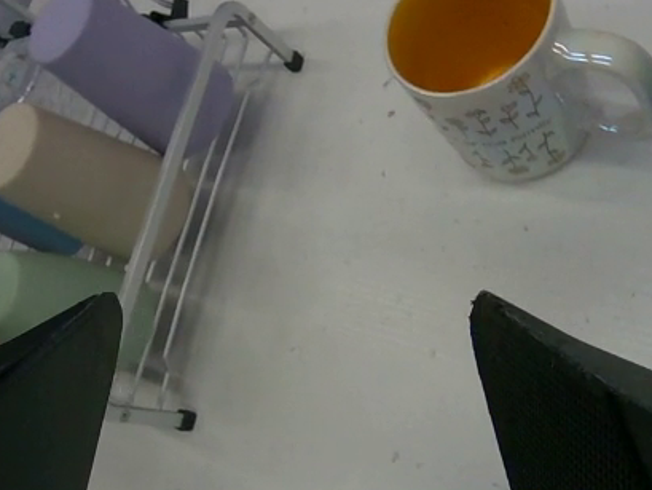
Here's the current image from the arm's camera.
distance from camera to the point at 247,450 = 17.0 inches
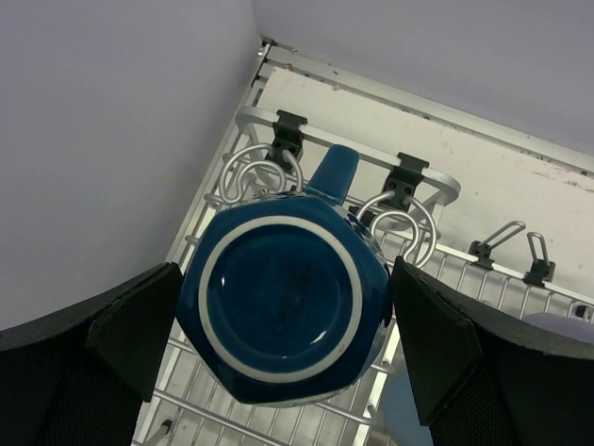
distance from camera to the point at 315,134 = 9.0 inches
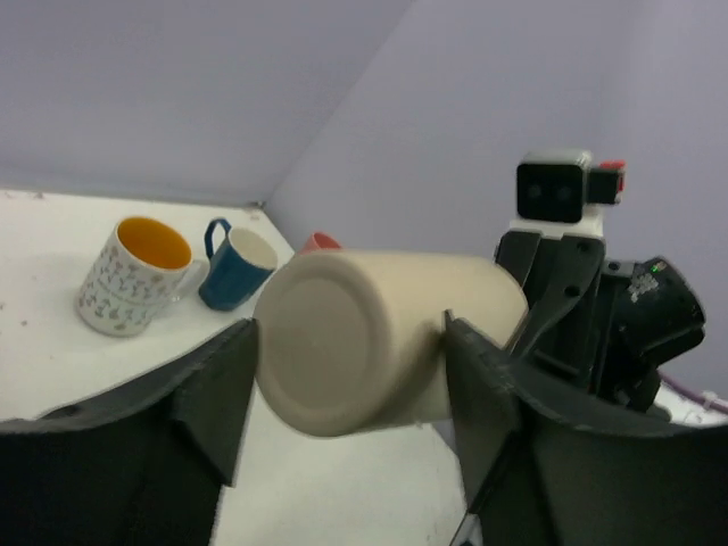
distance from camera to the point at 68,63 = 20.2 inches
